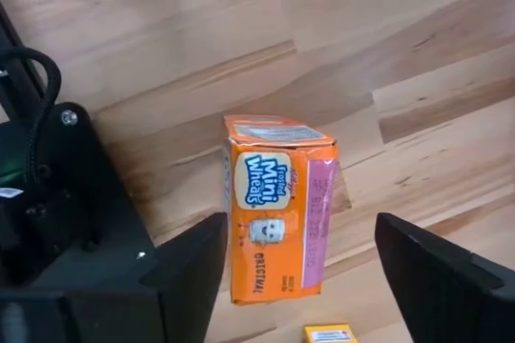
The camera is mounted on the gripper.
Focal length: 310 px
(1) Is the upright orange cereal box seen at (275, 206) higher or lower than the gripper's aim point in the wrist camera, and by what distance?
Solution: 0.3 cm up.
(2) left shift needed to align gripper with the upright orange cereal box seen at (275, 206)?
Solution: Yes.
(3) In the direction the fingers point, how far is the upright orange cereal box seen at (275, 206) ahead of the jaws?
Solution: Around 1.1 cm.
